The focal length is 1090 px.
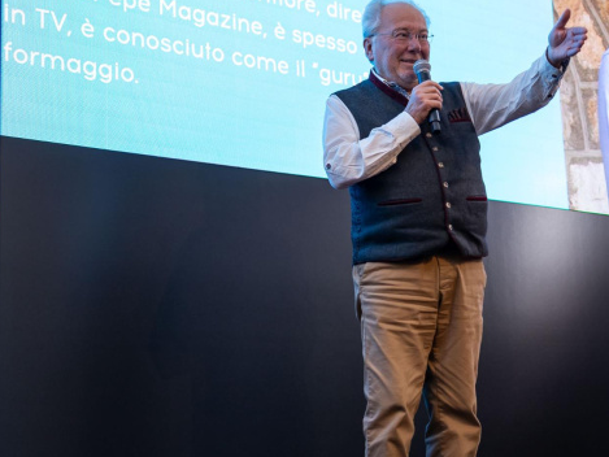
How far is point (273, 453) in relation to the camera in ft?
9.63

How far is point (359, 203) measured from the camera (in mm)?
2426

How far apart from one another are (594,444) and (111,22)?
6.82 feet

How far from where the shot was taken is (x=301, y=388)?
302cm

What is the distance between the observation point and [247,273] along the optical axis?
3.00m

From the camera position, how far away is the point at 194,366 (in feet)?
9.38

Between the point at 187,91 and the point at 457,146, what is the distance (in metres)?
0.87

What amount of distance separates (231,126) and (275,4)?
413 mm

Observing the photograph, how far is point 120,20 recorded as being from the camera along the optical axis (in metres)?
2.89

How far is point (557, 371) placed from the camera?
3.60 meters

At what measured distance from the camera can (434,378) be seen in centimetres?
242

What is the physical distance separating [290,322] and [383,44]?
0.90 meters

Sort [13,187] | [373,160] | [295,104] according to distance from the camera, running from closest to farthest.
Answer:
[373,160] < [13,187] < [295,104]

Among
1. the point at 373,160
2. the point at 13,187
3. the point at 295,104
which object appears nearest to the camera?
the point at 373,160

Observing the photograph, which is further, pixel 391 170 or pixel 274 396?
pixel 274 396

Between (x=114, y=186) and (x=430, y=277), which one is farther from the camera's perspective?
(x=114, y=186)

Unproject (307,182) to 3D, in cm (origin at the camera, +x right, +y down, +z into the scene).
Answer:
(1, -13, 315)

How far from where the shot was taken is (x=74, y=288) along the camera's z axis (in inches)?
107

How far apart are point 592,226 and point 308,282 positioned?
122 cm

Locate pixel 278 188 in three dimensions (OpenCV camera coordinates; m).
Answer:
(-0.07, -0.11, 3.10)

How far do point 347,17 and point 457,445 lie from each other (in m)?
1.49

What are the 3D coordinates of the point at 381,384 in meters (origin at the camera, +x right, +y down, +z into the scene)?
(0.16, 0.33, 2.33)

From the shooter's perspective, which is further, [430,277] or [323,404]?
[323,404]
